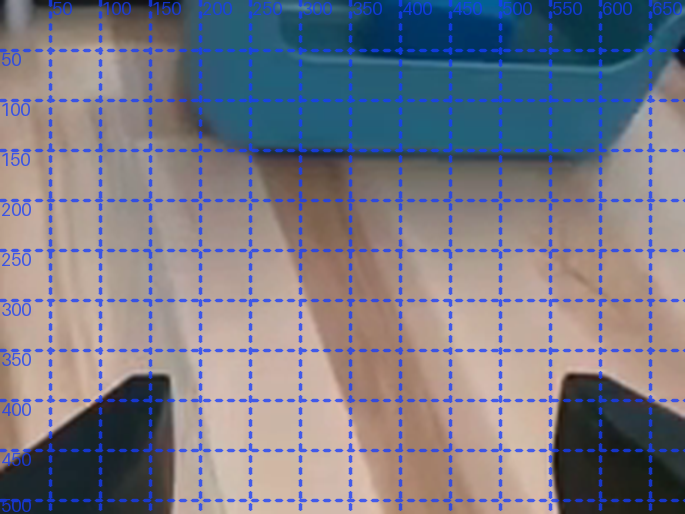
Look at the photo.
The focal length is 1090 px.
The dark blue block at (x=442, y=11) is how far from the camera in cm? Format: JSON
{"result_cm": 48.3}
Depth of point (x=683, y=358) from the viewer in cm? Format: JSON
{"result_cm": 37.5}
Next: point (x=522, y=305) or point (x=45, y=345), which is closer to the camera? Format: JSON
{"result": "point (x=45, y=345)"}
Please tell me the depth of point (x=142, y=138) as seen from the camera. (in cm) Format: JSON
{"result_cm": 42.0}
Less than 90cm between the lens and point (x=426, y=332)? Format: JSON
{"result": true}
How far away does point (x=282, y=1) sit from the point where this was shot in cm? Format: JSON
{"result_cm": 51.5}
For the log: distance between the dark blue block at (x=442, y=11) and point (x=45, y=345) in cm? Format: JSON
{"result_cm": 24.5}
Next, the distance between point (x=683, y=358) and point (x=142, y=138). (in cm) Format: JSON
{"result_cm": 21.3}
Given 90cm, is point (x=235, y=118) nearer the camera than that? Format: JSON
{"result": true}
